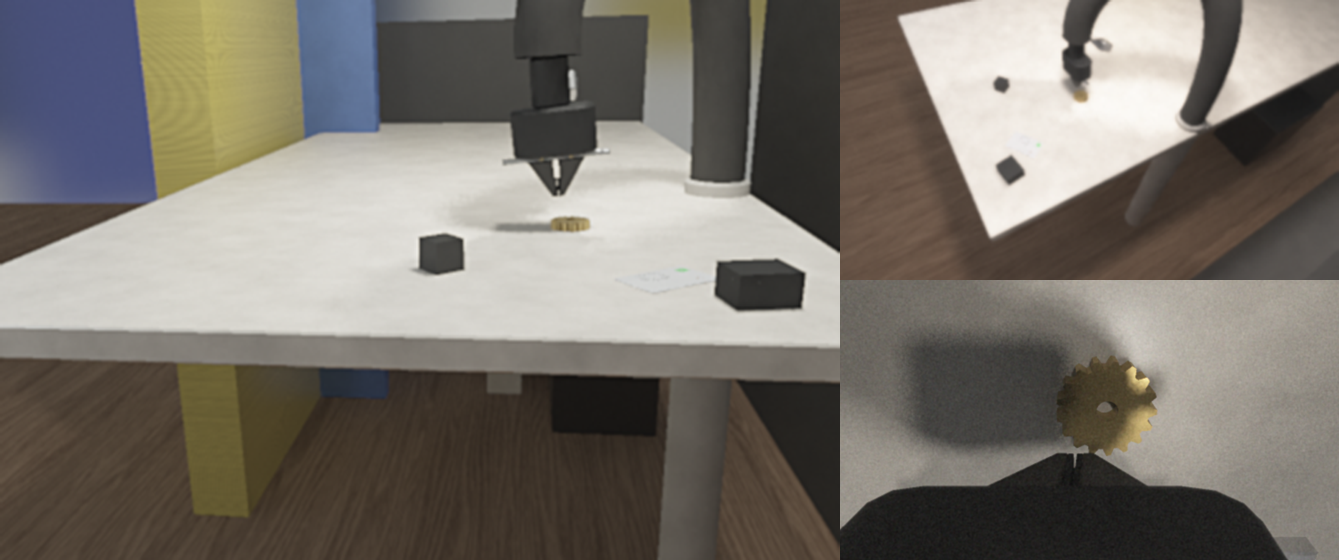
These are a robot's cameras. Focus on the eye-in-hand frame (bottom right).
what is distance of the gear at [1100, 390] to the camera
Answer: 5.7 inches.
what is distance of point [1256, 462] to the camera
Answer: 7.1 inches.
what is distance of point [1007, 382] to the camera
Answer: 6.0 inches.
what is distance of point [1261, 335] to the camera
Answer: 6.0 inches.
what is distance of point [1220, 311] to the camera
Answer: 5.8 inches.
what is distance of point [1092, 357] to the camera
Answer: 5.9 inches.
